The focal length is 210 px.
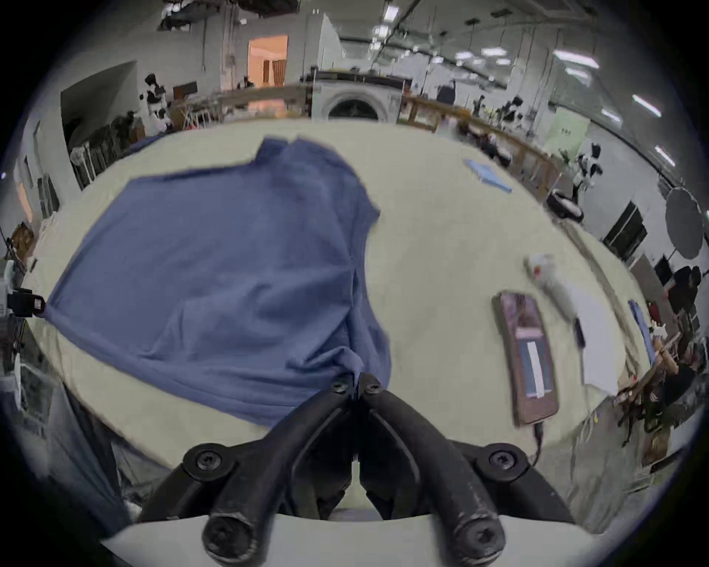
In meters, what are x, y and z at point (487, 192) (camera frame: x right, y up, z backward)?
(0.356, 0.242, -0.453)

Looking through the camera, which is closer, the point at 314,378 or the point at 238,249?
the point at 314,378

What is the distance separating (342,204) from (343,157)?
0.756 ft

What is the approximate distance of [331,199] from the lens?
0.29 meters

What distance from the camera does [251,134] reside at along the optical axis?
0.56m

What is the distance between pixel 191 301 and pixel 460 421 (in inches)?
11.65

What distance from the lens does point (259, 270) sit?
0.722 feet

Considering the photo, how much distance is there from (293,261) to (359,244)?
0.08 m

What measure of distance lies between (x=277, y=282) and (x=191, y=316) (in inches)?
3.98

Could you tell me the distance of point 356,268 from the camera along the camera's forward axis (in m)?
0.23

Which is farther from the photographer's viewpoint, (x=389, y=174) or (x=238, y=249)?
(x=389, y=174)

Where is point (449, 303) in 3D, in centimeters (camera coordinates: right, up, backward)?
(10.8, -2.2, -22.3)

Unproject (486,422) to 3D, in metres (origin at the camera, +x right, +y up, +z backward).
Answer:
(0.124, -0.131, -0.143)

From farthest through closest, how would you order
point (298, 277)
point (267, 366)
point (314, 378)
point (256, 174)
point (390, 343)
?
point (256, 174), point (298, 277), point (390, 343), point (267, 366), point (314, 378)

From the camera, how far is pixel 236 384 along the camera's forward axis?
144 mm

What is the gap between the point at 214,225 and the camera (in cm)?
26.1

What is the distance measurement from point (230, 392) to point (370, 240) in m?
0.23

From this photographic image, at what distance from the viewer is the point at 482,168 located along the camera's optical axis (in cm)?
58.0

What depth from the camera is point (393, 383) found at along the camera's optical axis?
0.17 metres

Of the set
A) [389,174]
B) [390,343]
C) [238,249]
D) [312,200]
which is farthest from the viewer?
[389,174]

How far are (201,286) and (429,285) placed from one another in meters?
0.27

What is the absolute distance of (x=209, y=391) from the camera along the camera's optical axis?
0.442 ft
